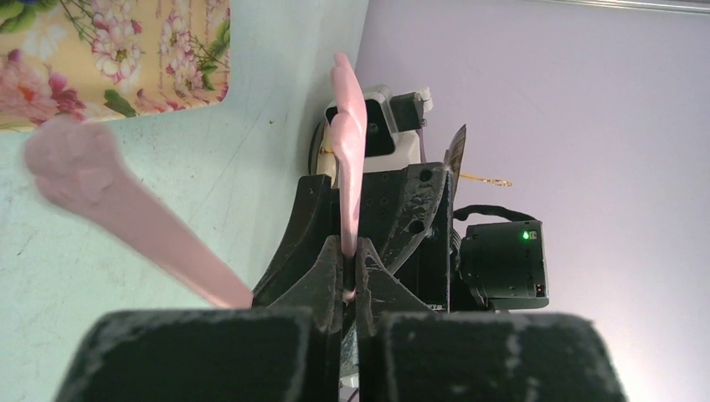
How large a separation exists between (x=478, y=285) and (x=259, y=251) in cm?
34.5

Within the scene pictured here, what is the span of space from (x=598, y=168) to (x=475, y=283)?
682mm

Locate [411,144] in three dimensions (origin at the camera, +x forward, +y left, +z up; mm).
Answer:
(238, -36, 38)

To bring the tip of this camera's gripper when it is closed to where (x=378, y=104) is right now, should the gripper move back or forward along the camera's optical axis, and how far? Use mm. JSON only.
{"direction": "forward", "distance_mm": 74}

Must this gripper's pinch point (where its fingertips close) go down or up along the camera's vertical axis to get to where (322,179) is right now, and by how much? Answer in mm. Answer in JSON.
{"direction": "up", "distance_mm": 32}

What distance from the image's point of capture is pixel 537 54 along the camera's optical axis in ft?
2.60

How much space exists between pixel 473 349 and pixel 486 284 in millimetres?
240

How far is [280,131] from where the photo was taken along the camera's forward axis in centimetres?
50.5

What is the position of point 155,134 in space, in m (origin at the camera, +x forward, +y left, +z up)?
(0.280, 0.158, 0.053)

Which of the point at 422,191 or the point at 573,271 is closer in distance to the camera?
the point at 422,191

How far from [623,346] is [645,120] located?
19.01 inches

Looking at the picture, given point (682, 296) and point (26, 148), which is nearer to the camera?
point (26, 148)

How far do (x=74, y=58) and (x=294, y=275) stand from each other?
0.584ft

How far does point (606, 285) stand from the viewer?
0.77 m

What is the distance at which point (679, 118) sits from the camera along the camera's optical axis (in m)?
0.74

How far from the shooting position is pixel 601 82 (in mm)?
768

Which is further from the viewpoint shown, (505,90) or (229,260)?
(505,90)

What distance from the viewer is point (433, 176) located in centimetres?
19.7

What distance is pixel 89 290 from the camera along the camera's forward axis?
9.79 inches

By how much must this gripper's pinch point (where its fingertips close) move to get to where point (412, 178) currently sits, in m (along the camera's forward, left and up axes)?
(0.050, -0.033, 0.030)

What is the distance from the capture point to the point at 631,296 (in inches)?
29.83

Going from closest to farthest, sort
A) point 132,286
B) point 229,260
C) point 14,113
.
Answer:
point 14,113 → point 132,286 → point 229,260

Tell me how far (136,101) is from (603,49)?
89.5 centimetres

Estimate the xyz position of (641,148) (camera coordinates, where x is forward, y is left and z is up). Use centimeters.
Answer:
(75.2, -60.0, 11.3)

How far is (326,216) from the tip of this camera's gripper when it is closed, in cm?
7.1

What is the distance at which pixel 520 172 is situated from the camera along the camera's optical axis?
0.80 meters

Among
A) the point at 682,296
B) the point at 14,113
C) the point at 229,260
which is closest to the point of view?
the point at 14,113
